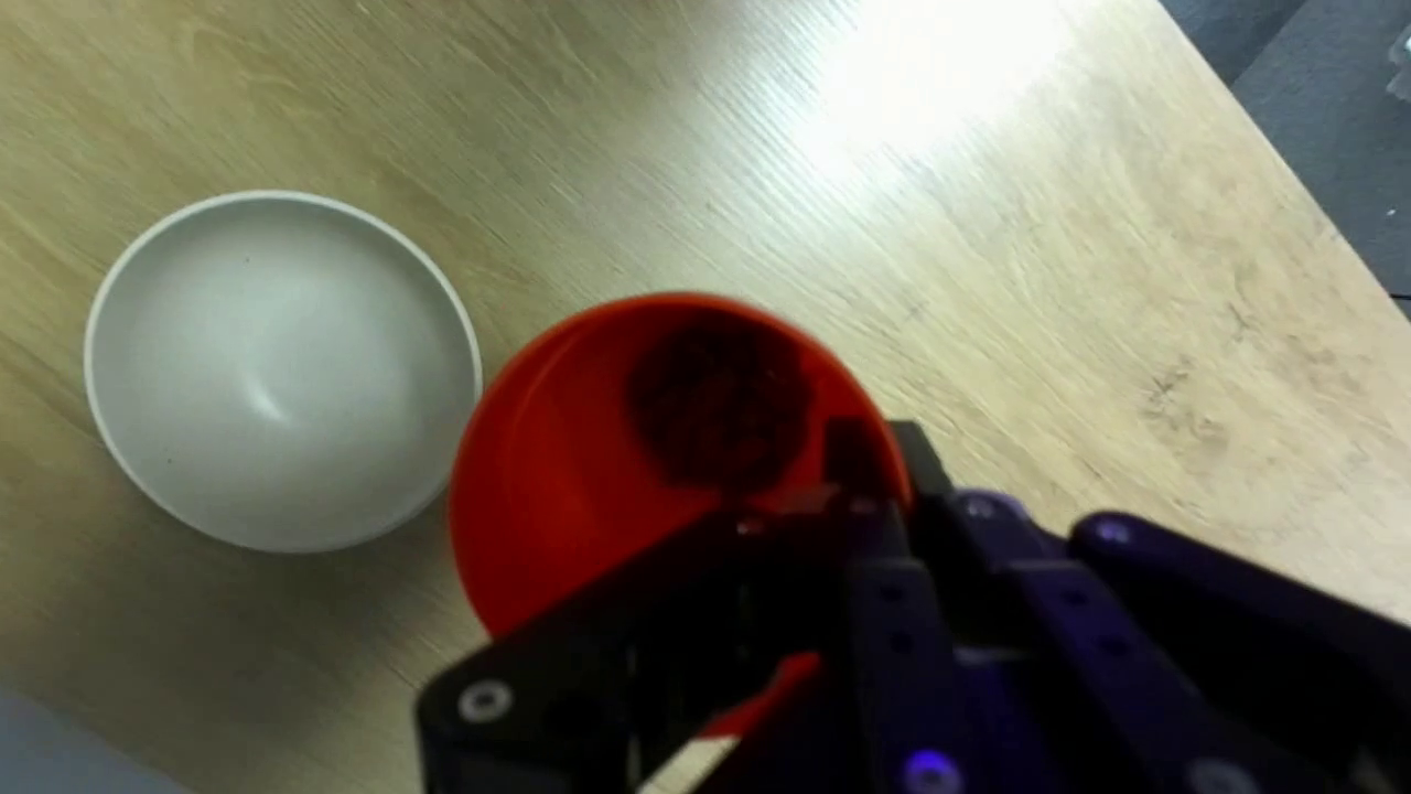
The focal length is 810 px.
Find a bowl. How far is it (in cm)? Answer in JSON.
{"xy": [281, 354], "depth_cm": 37.6}
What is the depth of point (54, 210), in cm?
35.3
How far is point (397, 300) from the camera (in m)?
0.372
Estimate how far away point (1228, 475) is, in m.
0.463
